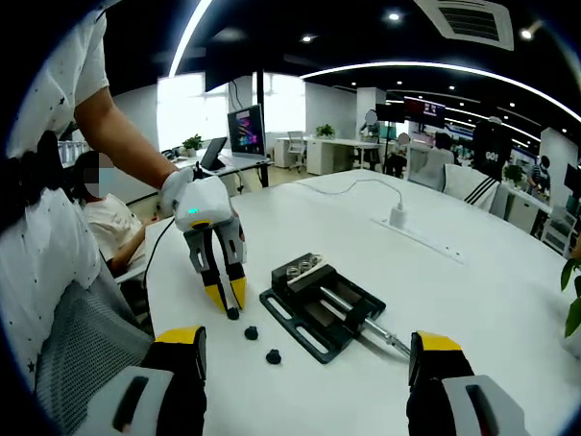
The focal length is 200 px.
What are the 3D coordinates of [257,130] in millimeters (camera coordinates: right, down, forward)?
(-141, -373, 802)

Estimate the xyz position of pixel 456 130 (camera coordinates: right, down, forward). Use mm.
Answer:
(4743, -2730, 4071)

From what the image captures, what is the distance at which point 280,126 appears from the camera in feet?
15.501

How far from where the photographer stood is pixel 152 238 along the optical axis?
19.29 inches

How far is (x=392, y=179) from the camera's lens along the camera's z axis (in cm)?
101.7

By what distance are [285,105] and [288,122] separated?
0.475m

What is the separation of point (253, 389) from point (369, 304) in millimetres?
194

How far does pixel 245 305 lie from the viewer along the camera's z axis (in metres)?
0.290

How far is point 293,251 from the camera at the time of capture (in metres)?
0.423

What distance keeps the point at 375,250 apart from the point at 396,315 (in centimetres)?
18.3

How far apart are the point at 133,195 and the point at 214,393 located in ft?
15.076

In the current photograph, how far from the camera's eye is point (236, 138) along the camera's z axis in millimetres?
963

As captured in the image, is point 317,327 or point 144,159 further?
point 144,159

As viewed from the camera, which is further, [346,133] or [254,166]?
[346,133]

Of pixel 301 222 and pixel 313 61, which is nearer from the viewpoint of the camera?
pixel 301 222

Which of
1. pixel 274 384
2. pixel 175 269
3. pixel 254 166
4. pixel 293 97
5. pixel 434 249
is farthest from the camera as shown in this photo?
pixel 293 97

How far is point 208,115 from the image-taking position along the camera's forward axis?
3.825m

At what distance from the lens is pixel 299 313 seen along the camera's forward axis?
0.862 feet

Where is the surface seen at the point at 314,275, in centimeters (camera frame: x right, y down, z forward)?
(3.5, 8.3, 28.8)

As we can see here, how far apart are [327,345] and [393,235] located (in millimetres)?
351

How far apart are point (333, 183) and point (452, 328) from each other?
0.745 meters

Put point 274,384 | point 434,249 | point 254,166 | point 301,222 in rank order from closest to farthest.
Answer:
point 274,384
point 434,249
point 301,222
point 254,166

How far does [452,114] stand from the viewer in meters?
4.074
